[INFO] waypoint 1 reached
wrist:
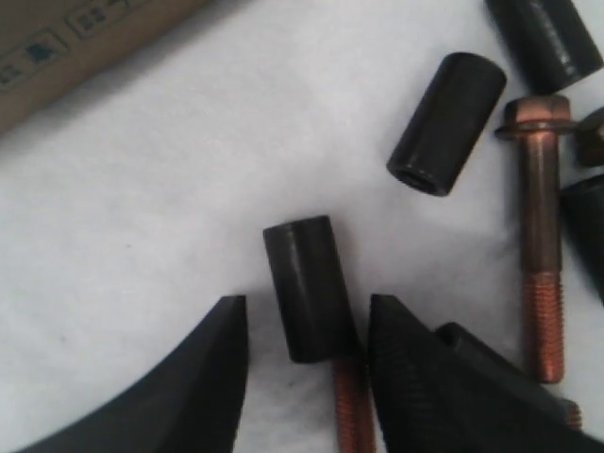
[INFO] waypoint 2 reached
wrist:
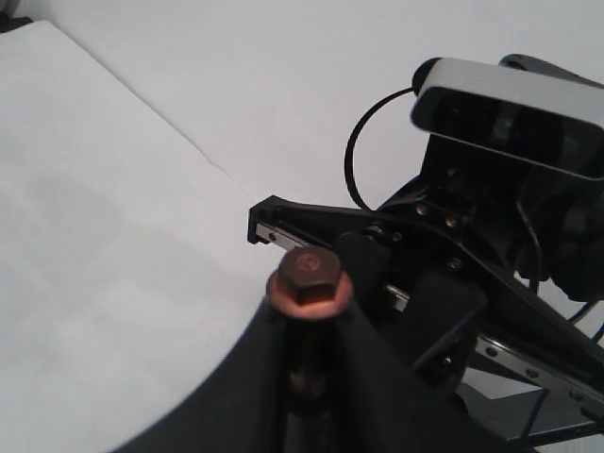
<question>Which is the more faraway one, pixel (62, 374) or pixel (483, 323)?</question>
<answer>Pixel (62, 374)</answer>
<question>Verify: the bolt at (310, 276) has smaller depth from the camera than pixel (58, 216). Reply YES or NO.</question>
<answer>YES</answer>
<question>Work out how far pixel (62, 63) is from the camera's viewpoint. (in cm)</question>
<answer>Roughly 62.8 cm</answer>
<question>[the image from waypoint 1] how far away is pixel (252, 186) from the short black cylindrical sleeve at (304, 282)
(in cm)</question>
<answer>Roughly 3.0 cm</answer>
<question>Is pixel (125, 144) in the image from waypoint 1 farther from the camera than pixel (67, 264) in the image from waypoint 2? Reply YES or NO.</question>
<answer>NO</answer>
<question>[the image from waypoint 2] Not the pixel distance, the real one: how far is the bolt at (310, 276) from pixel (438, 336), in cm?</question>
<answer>Roughly 7.3 cm</answer>
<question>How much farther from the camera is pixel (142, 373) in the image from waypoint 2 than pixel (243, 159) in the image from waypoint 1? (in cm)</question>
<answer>31.2 cm</answer>
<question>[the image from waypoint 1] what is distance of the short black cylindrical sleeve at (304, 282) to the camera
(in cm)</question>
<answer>Roughly 10.6 cm</answer>
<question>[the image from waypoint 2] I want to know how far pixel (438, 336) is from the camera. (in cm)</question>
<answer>Roughly 15.2 cm</answer>
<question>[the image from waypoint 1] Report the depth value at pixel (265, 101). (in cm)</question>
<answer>Roughly 12.1 cm</answer>
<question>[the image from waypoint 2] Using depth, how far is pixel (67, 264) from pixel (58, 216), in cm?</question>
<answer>Roughly 5.8 cm</answer>
